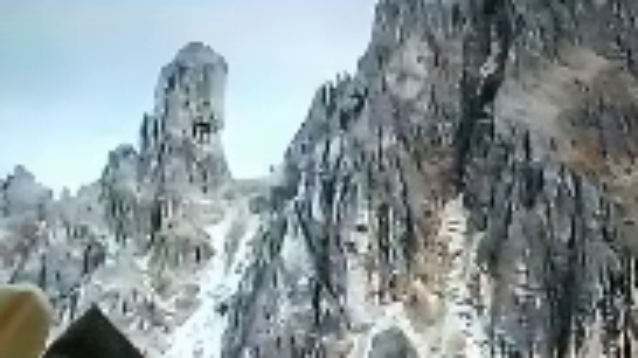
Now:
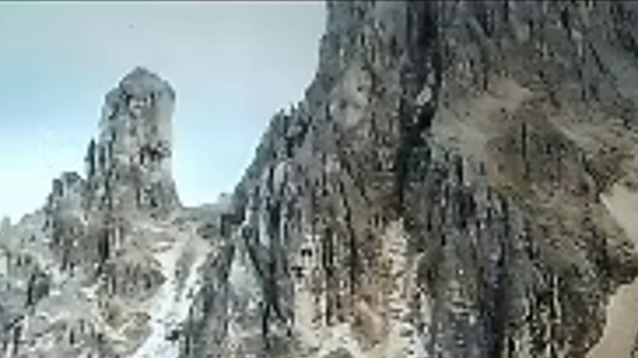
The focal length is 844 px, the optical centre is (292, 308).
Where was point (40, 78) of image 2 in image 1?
[248, 51]
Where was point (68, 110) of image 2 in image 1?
[274, 82]
